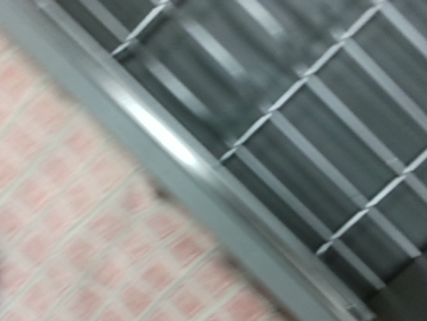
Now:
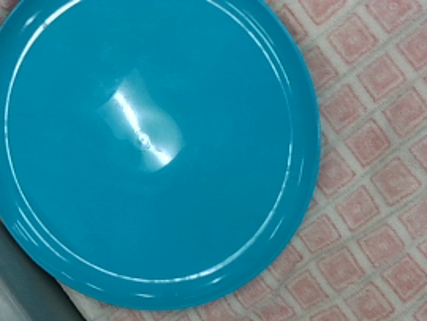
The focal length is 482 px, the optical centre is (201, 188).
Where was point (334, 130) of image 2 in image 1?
[2, 241]
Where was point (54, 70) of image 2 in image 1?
out of view
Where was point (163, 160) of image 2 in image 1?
out of view
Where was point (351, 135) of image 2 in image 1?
[17, 244]
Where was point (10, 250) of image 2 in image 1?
out of view
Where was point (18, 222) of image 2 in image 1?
out of view
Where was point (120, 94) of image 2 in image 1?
out of view
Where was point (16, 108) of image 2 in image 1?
out of view
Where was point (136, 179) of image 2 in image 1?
out of view
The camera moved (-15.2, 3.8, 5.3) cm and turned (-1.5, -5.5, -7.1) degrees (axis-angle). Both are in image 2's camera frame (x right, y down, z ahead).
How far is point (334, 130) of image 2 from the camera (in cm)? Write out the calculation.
Match in image 1: (2, 241)
Lens distortion: small
Corrected for the turn = (2, 241) rotated by (1.5, 5.5, 7.1) degrees = (50, 205)
Parallax in x = 50 - 334 = -284 px
Pixels from centre = 50 - 201 = -151 px
Depth = (focal length * move right - pixels from centre * move ahead) / parallax = (482 * (-15.2) - (-151) * 5.3) / (-284) = (-7326.4 - (-800.3)) / (-284) = -6526.1 / (-284) = 23.0 cm
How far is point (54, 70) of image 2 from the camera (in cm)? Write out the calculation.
Match in image 1: out of view, so can't triangulate
Depth ~ 24.9 cm
